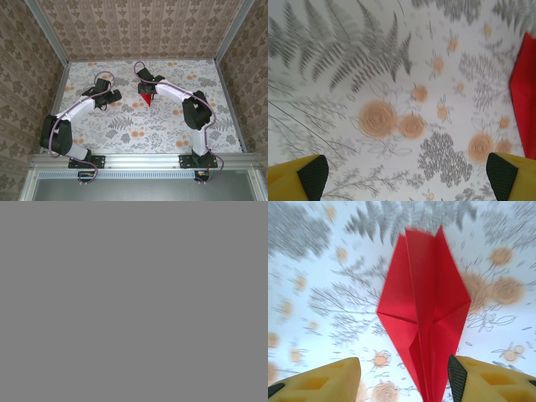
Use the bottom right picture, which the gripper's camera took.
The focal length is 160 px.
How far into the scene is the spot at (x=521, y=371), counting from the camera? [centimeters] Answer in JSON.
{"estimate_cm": 16.6}
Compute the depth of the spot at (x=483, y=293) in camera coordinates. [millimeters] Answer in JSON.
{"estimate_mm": 177}
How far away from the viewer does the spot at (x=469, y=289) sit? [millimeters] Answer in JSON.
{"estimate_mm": 179}
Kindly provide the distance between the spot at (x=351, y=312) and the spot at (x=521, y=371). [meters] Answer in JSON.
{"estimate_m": 0.192}
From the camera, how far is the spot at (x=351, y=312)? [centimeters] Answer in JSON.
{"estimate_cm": 19.0}
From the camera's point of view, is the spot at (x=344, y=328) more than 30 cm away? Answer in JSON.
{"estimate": false}
